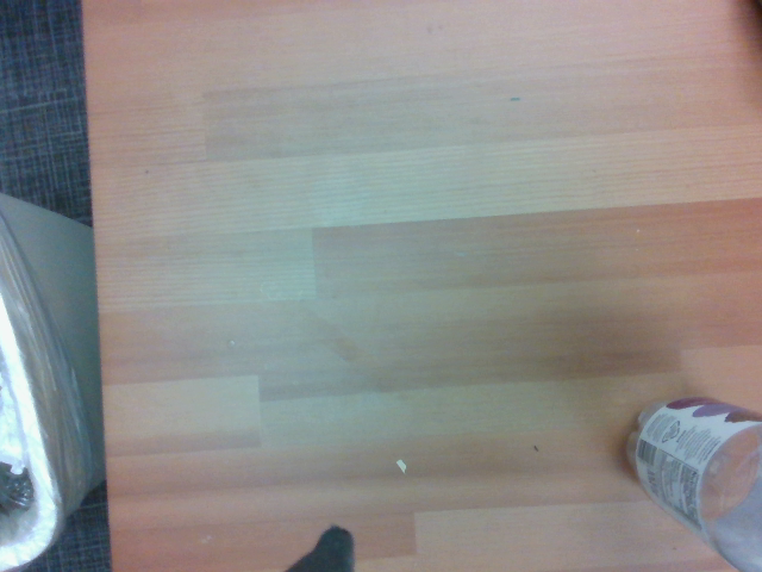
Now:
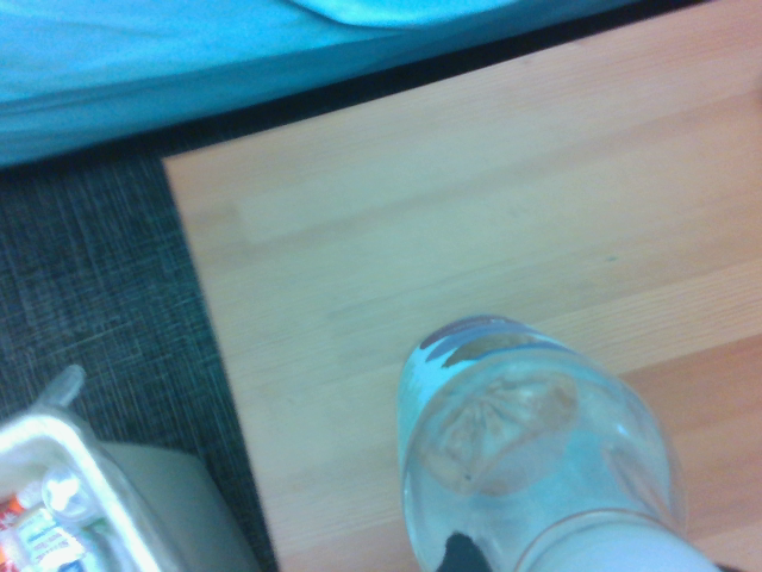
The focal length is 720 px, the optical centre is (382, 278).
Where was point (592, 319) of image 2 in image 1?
[475, 157]
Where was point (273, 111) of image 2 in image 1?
out of view
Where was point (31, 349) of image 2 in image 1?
out of view
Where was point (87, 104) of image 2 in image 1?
out of view
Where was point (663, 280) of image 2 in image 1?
[559, 133]
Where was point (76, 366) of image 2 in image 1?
[15, 130]
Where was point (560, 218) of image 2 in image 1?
[473, 44]
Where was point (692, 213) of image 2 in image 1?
[610, 69]
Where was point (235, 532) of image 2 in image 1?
hidden
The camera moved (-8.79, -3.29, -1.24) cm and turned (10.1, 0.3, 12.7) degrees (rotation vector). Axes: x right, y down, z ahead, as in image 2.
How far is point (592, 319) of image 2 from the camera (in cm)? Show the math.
In image 1: (475, 157)
Lens distortion: small
Corrected for the turn = (475, 157) rotated by (-10.1, -0.3, -12.7) degrees = (455, 267)
Parallax in x = 455 - 592 = -137 px
Pixels from centre = 455 - 382 = 73 px
Depth = (focal length × move right - pixels from centre × move ahead) / parallax = (720 × (-8.79) - 73 × (-1.24)) / (-137) = (-6328.8 - (-90.52)) / (-137) = -6238.28 / (-137) = 45.5 cm
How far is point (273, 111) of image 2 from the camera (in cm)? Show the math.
In image 1: out of view, so can't triangulate
Estimated depth ≈ 103.9 cm
